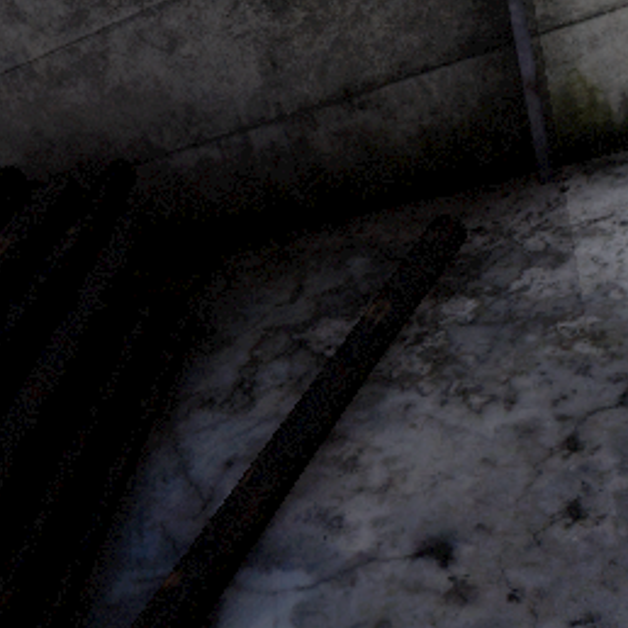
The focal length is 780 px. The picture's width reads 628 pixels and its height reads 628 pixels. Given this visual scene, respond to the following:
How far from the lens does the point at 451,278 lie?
662 cm

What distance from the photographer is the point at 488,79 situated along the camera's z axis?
719 cm

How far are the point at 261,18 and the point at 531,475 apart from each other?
14.9ft

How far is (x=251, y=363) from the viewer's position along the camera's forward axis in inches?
255

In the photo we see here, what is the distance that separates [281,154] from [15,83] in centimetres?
279

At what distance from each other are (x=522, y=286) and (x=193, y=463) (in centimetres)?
276

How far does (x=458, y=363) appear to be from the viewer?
5702 mm

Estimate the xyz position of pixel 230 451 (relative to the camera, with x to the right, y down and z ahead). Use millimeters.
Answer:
(-647, 1020, 5624)

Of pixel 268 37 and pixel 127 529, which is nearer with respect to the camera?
pixel 127 529

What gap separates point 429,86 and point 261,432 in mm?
3472

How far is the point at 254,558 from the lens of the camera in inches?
185

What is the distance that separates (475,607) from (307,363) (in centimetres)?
258

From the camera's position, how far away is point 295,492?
16.7ft

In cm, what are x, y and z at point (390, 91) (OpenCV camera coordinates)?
(57, -192, 733)

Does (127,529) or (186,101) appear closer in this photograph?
(127,529)

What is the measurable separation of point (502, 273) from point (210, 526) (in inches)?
124

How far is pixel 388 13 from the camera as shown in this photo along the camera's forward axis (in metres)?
6.96

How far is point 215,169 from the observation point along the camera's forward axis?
7953 millimetres

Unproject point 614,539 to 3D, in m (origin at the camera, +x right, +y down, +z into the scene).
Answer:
(1.43, 1.15, 4.20)

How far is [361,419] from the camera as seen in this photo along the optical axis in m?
5.50
